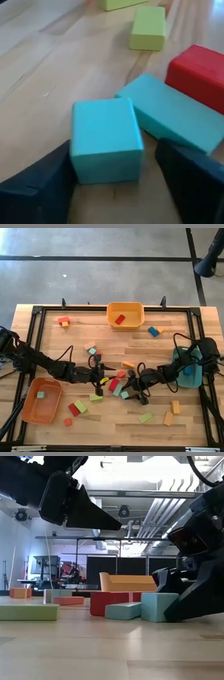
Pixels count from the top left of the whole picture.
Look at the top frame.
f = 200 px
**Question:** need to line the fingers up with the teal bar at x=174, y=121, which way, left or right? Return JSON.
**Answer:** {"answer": "right"}

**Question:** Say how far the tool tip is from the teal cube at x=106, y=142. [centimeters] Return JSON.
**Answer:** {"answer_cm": 3.3}

